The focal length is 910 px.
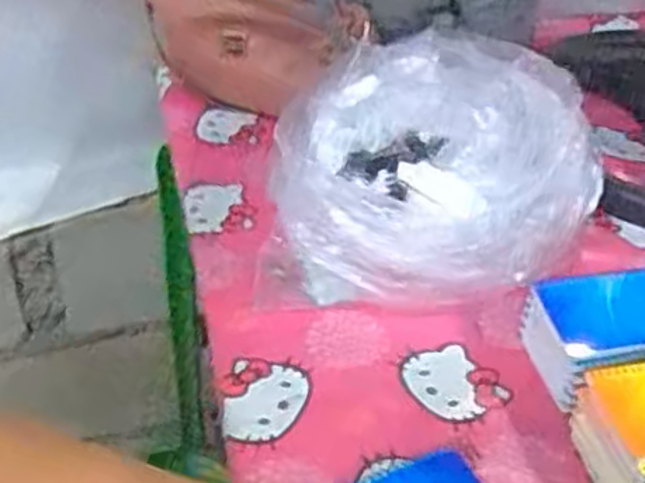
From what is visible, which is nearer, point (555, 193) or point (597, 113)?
point (555, 193)

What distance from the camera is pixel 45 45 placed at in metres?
1.009

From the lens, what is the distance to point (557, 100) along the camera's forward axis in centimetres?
79.7

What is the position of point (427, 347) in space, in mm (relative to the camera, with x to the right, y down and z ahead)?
(86, 87, 738)

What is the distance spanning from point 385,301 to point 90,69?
479mm

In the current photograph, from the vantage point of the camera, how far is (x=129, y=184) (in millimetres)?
1133

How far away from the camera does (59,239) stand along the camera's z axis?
1.184 metres

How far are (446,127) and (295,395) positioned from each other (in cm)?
28.8

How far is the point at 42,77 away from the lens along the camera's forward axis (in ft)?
3.391

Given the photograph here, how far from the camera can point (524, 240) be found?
2.441ft

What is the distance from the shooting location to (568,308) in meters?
0.696

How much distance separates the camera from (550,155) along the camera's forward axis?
772 millimetres

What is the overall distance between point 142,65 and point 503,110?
42.3cm

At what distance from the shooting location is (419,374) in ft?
2.334

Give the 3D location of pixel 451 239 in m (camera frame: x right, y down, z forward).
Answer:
(0.105, -0.002, 0.735)

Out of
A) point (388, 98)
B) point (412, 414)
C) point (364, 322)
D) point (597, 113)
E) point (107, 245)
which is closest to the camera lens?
point (412, 414)

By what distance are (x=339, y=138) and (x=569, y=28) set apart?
1.688 ft

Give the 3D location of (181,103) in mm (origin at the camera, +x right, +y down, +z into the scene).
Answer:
(-158, -156, 1038)

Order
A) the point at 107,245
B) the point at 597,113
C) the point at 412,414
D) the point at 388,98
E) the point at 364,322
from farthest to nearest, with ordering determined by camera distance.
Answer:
the point at 107,245 > the point at 597,113 > the point at 388,98 > the point at 364,322 > the point at 412,414

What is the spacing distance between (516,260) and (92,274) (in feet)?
2.250

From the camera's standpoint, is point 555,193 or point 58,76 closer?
point 555,193

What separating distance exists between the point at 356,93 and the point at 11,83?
442mm
